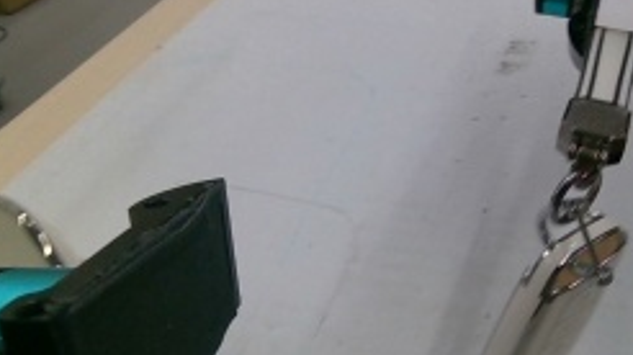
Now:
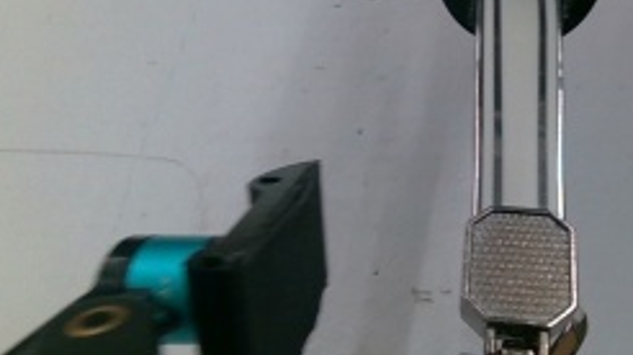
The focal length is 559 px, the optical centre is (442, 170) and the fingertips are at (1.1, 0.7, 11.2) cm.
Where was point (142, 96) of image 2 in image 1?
[321, 161]
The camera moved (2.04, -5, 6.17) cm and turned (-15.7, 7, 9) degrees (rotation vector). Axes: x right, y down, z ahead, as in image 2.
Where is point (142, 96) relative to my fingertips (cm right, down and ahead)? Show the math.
Match in image 1: (321, 161)
Lens distortion: small
Without the rotation = (321, 161) rotated by (15.7, -7, -9) degrees = (228, 27)
Disparity in x = 228 - 142 = 86 px
Pixels from centre = 228 - 442 = -214 px
Depth = (focal length * move right - pixels from centre * move ahead) / disparity = (559 * 2.04 - (-214) * 6.17) / 86 = (1140.36 - (-1320.38)) / 86 = 2460.74 / 86 = 28.6 cm
Right of the camera ≈ -15.5 cm
Down from the camera ≈ -3.8 cm
From the fingertips = (right, down, depth) - fingertips = (-15.5, -3.8, 28.6) - (1.1, 0.7, 11.2) = (-16.6, -4.5, 17.4) cm
Would the fingertips close on that exact spot? no
